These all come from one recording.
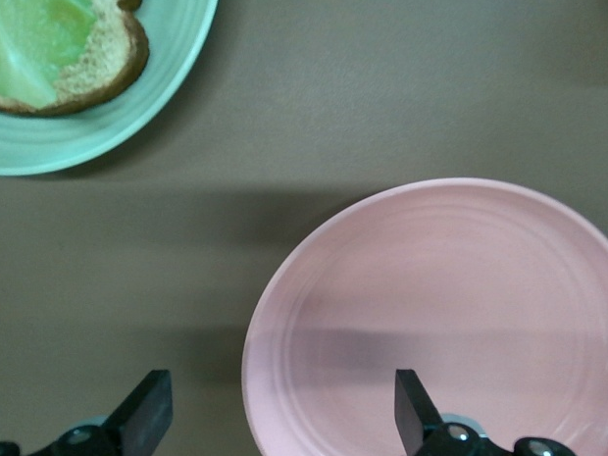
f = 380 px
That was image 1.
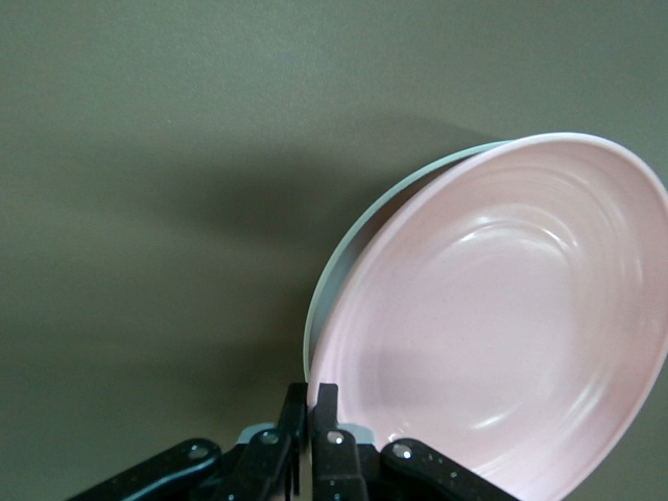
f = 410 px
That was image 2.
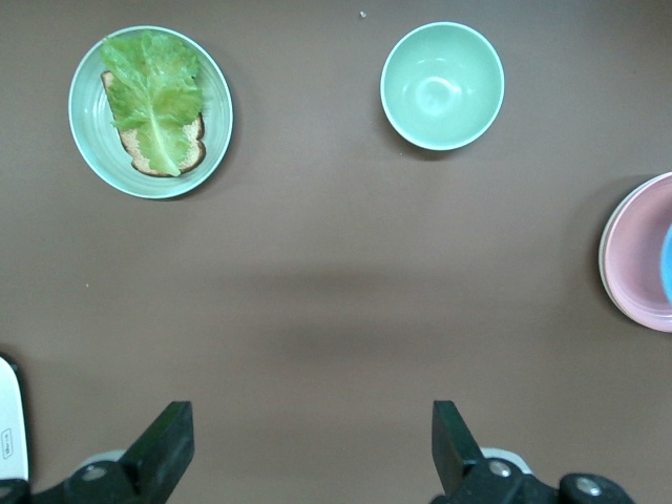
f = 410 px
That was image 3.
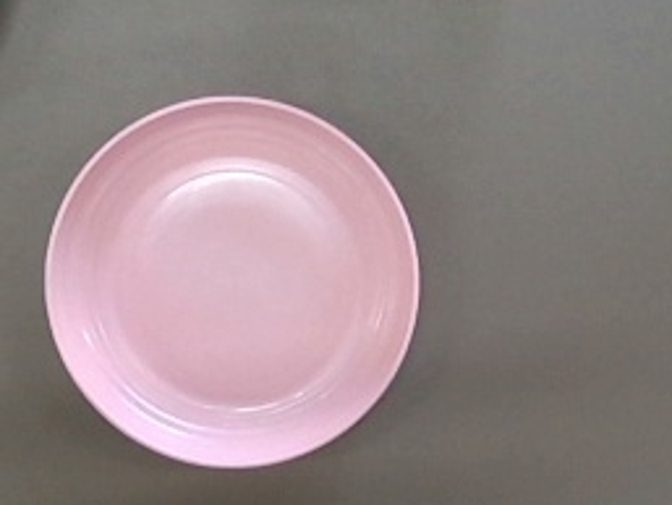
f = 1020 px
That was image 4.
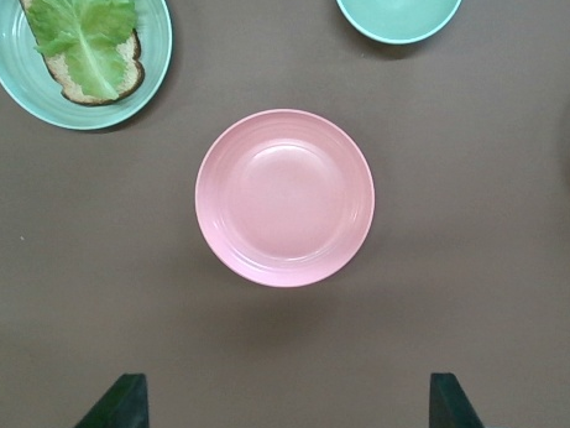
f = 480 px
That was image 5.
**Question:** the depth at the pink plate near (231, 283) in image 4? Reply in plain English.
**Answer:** Somewhere near 556 millimetres.

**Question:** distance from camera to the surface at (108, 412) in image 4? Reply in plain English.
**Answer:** Roughly 537 millimetres.

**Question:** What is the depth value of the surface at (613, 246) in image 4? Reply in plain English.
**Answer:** 562 millimetres, roughly.

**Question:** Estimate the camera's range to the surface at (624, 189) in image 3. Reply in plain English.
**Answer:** The camera is 496 millimetres from the surface at (624, 189) in image 3.

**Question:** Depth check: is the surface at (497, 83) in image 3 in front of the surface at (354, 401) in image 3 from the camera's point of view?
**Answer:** yep

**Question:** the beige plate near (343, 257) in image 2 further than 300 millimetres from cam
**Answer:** nope

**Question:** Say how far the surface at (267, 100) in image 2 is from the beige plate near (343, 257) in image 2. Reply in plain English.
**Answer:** Best guess: 75 millimetres.

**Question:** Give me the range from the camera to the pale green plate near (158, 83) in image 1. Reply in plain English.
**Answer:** It's about 167 millimetres away.

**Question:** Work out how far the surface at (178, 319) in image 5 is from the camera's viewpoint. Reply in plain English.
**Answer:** I'd estimate 582 millimetres.

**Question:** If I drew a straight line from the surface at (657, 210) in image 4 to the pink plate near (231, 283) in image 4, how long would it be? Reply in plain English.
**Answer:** Close to 237 millimetres.

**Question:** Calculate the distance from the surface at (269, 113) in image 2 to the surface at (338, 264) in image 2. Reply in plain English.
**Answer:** 72 millimetres

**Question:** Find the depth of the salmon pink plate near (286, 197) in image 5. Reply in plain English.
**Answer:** Roughly 551 millimetres from the viewpoint.

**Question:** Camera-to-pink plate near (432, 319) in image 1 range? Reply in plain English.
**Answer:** That's 200 millimetres.

